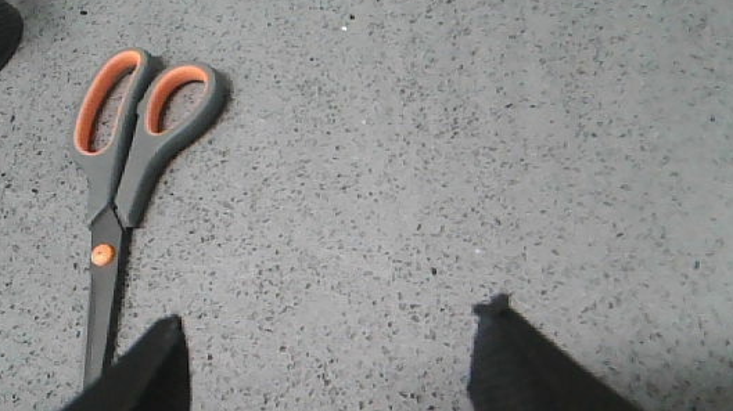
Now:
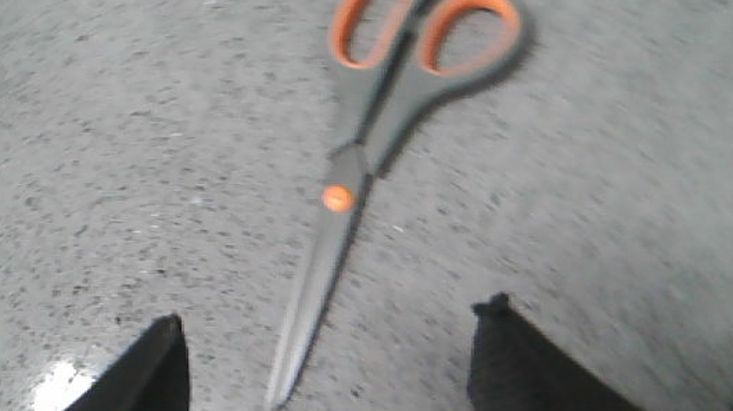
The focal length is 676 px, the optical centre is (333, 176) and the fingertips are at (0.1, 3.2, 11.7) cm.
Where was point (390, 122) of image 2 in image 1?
[133, 181]
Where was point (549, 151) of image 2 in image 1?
[259, 157]
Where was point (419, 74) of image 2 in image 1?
[148, 139]
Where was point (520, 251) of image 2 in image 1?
[255, 233]
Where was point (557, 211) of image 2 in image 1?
[275, 194]
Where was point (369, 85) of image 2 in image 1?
[111, 161]
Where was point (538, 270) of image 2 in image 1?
[271, 241]
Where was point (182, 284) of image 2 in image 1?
out of view
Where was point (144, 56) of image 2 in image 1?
out of view
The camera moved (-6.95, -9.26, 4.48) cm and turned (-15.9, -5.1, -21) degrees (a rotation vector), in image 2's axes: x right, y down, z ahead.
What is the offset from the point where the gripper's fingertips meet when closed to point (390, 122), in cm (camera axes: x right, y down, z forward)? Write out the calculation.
In image 1: (133, 181)
Lens distortion: small
Corrected for the turn = (133, 181) rotated by (15.9, 5.1, 21) degrees = (234, -70)
Parallax in y = -70 - 122 = -192 px
Pixels from centre = -70 - 176 = -246 px
Depth = (focal length · move down - pixels from centre · move ahead) / parallax = (676 · (-9.26) - (-246) · 4.48) / (-192) = (-6259.76 - (-1102.08)) / (-192) = -5157.68 / (-192) = 26.9 cm
Right of the camera = (x - centre x) · depth / focal length = (390 - 333) · 26.9 / 676 = 2.3 cm
Down from the camera = (y - centre y) · depth / focal length = (122 - 176) · 26.9 / 676 = -2.1 cm
From the fingertips = (right, down, depth) - fingertips = (2.3, -2.1, 26.9) - (0.1, 3.2, 11.7) = (2.2, -5.3, 15.2) cm
Between the fingers? no
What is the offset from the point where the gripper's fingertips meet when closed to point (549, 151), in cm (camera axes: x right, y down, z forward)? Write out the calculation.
In image 1: (259, 157)
Lens distortion: small
Corrected for the turn = (259, 157) rotated by (15.9, 5.1, 21) degrees = (364, -48)
Parallax in y = -48 - 151 = -199 px
Pixels from centre = -48 - 176 = -224 px
Depth = (focal length · move down - pixels from centre · move ahead) / parallax = (676 · (-9.26) - (-224) · 4.48) / (-199) = (-6259.76 - (-1003.52)) / (-199) = -5256.24 / (-199) = 26.4 cm
Right of the camera = (x - centre x) · depth / focal length = (549 - 333) · 26.4 / 676 = 8.4 cm
Down from the camera = (y - centre y) · depth / focal length = (151 - 176) · 26.4 / 676 = -1.0 cm
From the fingertips = (right, down, depth) - fingertips = (8.4, -1.0, 26.4) - (0.1, 3.2, 11.7) = (8.3, -4.2, 14.7) cm
Between the fingers? no
